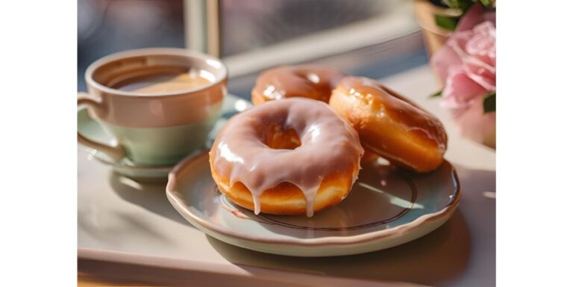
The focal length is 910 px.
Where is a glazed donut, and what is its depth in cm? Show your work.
Location: (286, 158)
Edges: (210, 162), (362, 152)
Apparent size = √((362 - 210)² + (162 - 152)²) = 152 px
Physical size ≈ 9.1 cm
Depth = focal length · physical size / apparent size = 910 · 9.1 / 152 = 54.5 cm
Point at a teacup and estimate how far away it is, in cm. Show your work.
Location: (154, 103)
Edges: (89, 113), (225, 90)
Apparent size = √((225 - 89)² + (113 - 90)²) = 138 px
Physical size ≈ 9.4 cm
Depth = focal length · physical size / apparent size = 910 · 9.4 / 138 = 62.0 cm
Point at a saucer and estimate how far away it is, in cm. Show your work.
Location: (330, 229)
Edges: (180, 213), (453, 211)
Apparent size = √((453 - 180)² + (213 - 211)²) = 273 px
Physical size ≈ 16.5 cm
Depth = focal length · physical size / apparent size = 910 · 16.5 / 273 = 55.0 cm
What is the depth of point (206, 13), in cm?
84.2
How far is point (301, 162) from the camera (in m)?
0.53
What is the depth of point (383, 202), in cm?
57.1
